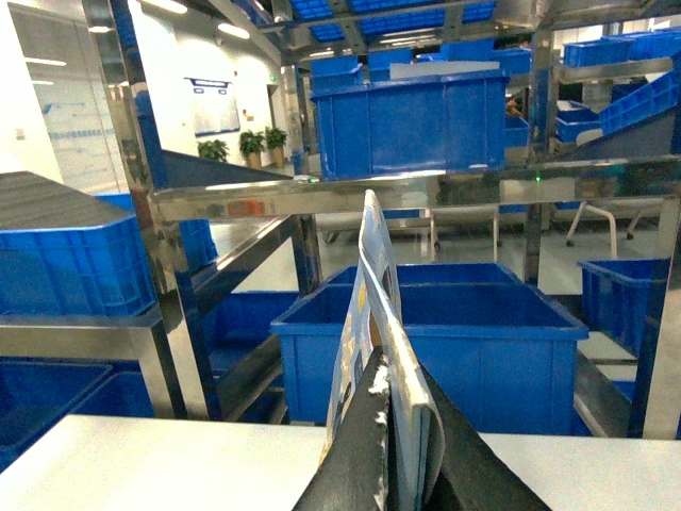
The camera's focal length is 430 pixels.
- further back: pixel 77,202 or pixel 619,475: Pixel 77,202
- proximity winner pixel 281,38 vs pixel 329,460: Pixel 329,460
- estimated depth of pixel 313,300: 899 millimetres
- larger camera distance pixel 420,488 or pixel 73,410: Pixel 73,410
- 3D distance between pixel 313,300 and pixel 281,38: 622 millimetres
